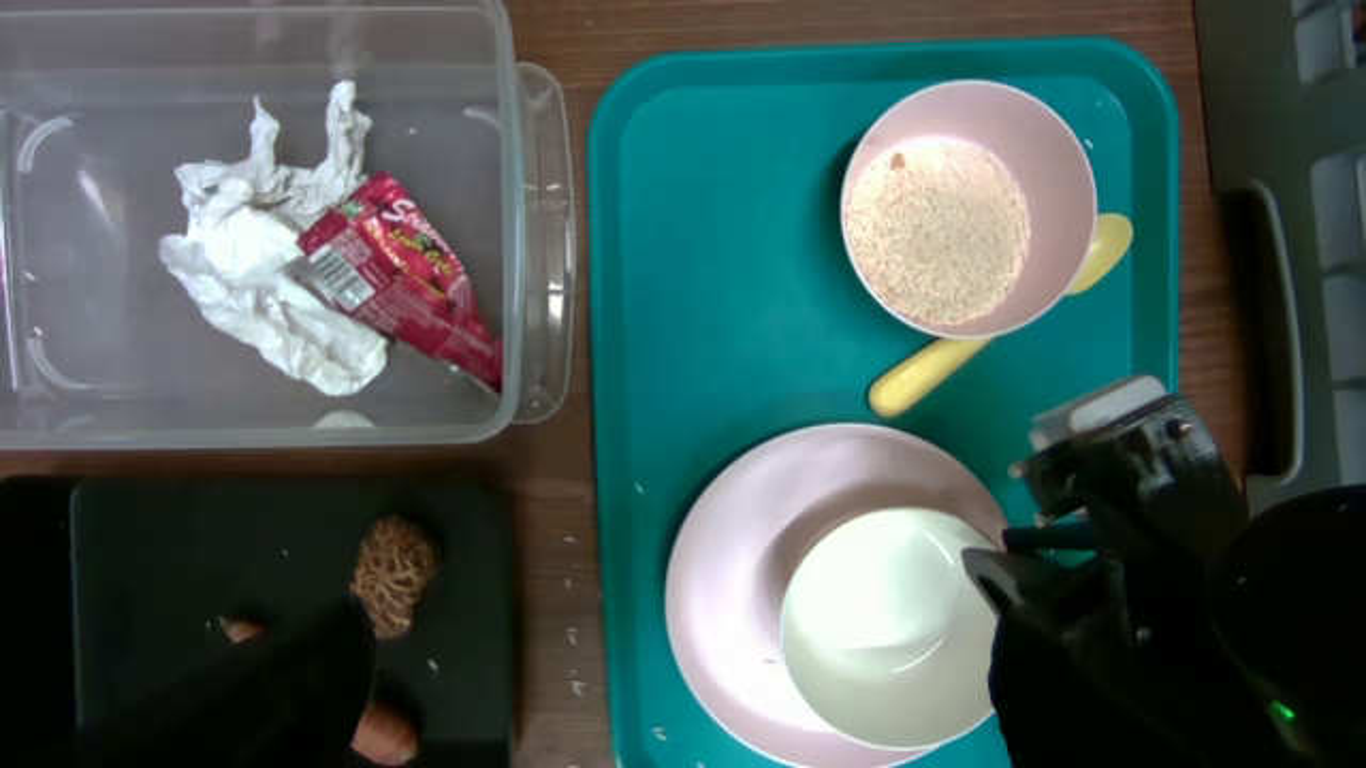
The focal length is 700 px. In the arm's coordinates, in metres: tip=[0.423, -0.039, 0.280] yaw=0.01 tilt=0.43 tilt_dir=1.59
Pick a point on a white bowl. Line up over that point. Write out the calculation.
White bowl: at (888, 619)
Going straight down, the gripper lands at: (683, 433)
Gap right in the image ~ 0.113 m
Gap up in the image ~ -0.100 m
Image right, in the arm's axes = (cos(yaw), sin(yaw)) = (cos(0.01), sin(0.01)) = (1.000, 0.010)
Image up, in the arm's axes = (-sin(yaw), cos(yaw)) = (-0.010, 1.000)
Move = gap right * image right + gap up * image up = 0.113 * (1.000, 0.010) + (-0.100) * (-0.010, 1.000) = (0.114, -0.099) m
Target = tip + move = (0.423, -0.039) + (0.114, -0.099) = (0.537, -0.138) m
Length of the move = sqrt(0.114**2 + (-0.099)**2) = 0.151 m
Lined up to begin with (within 0.02 m)? 0.151 >= 0.02, so no
